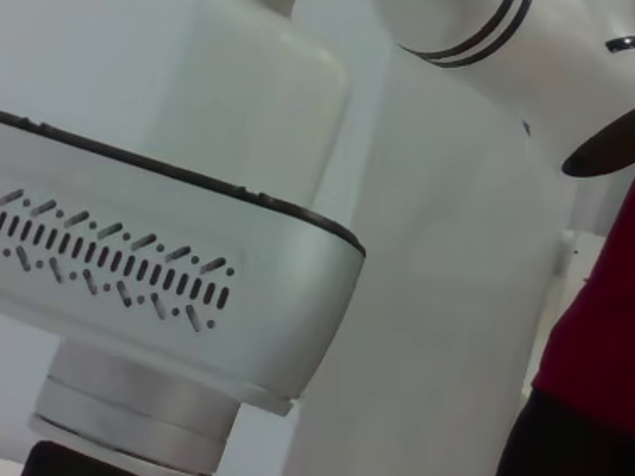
The camera depth at point (x=478, y=407) is 193 cm.
In camera coordinates, point (x=449, y=268) has a depth of 188 cm.
The depth of point (x=512, y=343) is 192 cm.
